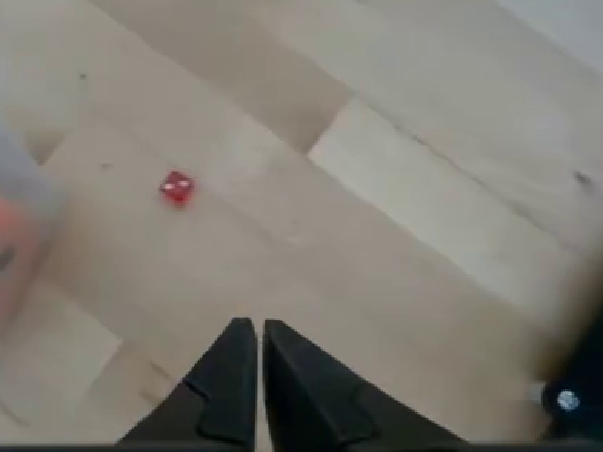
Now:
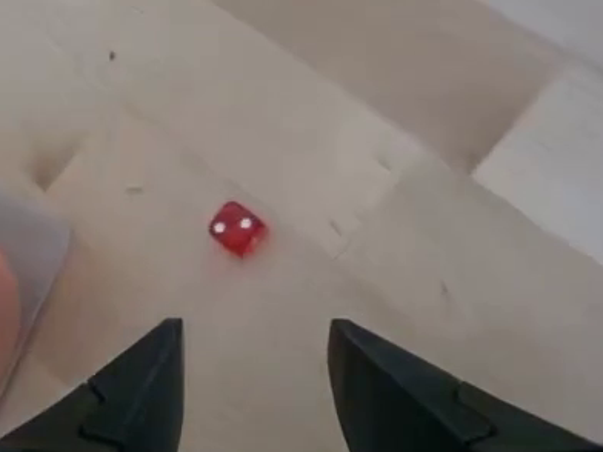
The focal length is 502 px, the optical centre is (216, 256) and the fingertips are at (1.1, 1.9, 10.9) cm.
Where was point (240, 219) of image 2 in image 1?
[180, 181]
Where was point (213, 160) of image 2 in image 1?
[157, 146]
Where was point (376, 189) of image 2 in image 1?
[254, 164]
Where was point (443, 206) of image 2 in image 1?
[292, 173]
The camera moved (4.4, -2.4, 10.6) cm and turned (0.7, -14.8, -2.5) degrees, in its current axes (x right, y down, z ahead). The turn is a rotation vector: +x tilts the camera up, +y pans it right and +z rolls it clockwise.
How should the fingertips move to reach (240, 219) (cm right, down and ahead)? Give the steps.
Same point in image 1: (180, 181)
Lens distortion: small
Corrected for the turn = (180, 181) rotated by (-0.7, 14.8, 2.5) degrees = (314, 188)
Shift in x = 314 − 240 = 74 px
Pixels from centre = 314 − 216 = 98 px
Depth = (focal length × move right − pixels from centre × move ahead) / shift = (502 × 4.4 − 98 × 10.6) / 74 = (2208.8 − 1038.8) / 74 = 1170 / 74 = 15.8 cm
Right of the camera = (x − centre x) × depth / focal length = (240 − 216) × 15.8 / 502 = 0.8 cm
Down from the camera = (y − centre y) × depth / focal length = (219 − 256) × 15.8 / 502 = -1.2 cm
From the fingertips = (right, down, depth) − fingertips = (0.8, -1.2, 15.8) − (1.1, 1.9, 10.9) = (-0.3, -3.1, 4.9) cm
Is that point where the fingertips would close? no
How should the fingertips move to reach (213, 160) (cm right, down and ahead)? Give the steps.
Same point in image 1: (157, 146)
Lens distortion: small
Corrected for the turn = (157, 146) rotated by (-0.7, 14.8, 2.5) degrees = (292, 152)
Shift in x = 292 − 213 = 79 px
Pixels from centre = 292 − 216 = 76 px
Depth = (focal length × move right − pixels from centre × move ahead) / shift = (502 × 4.4 − 76 × 10.6) / 79 = (2208.8 − 805.6) / 79 = 1403.2 / 79 = 17.8 cm
Right of the camera = (x − centre x) × depth / focal length = (213 − 216) × 17.8 / 502 = -0.1 cm
Down from the camera = (y − centre y) × depth / focal length = (160 − 256) × 17.8 / 502 = -3.4 cm
From the fingertips = (right, down, depth) − fingertips = (-0.1, -3.4, 17.8) − (1.1, 1.9, 10.9) = (-1.2, -5.3, 6.9) cm
Is that point where the fingertips would close? no
